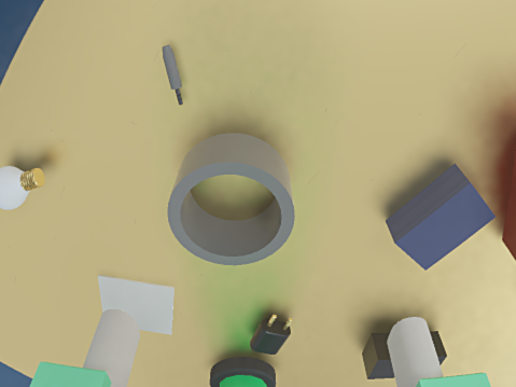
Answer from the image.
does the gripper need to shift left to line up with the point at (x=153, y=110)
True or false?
true
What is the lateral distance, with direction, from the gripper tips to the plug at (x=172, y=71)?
left 69 mm
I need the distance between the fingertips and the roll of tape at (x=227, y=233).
212 mm
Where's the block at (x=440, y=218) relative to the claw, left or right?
right
